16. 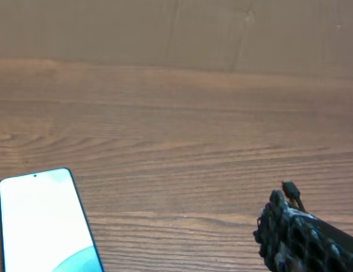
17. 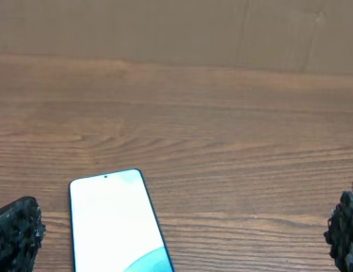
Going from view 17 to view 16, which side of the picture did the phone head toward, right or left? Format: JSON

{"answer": "left"}

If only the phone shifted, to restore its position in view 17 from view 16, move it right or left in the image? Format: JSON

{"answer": "right"}

